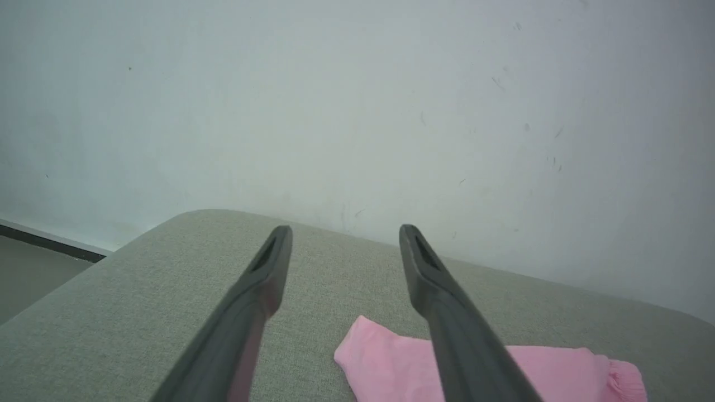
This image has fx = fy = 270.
**Question:** What's the distance to the spot at pixel (607, 143) from the camera position? Round it.
**Answer:** 52cm

**Question:** Could you check if the spot at pixel (601, 347) is closer to the camera than 50cm?
**Answer:** yes

**Question:** the spot at pixel (437, 60) further than 20cm from cam
**Answer:** yes

**Question:** Which is the more faraway one, the spot at pixel (395, 311) or the spot at pixel (87, 133)?
**Answer:** the spot at pixel (87, 133)

**Question:** How far from the camera would you say the spot at pixel (234, 85) is? Round it.
**Answer:** 58cm

